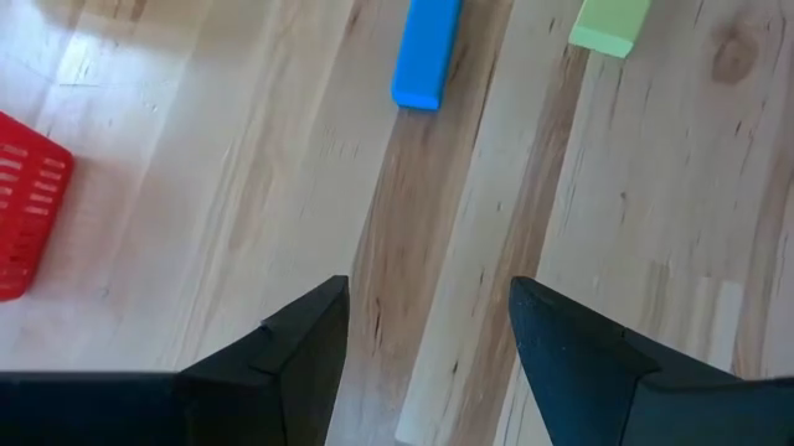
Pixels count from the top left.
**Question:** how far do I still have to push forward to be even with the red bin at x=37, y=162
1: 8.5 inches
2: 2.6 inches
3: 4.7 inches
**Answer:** 3

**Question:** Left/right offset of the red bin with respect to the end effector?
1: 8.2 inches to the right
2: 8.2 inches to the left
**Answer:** 2

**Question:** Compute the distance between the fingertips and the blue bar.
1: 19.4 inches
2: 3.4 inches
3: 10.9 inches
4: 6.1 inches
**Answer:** 4

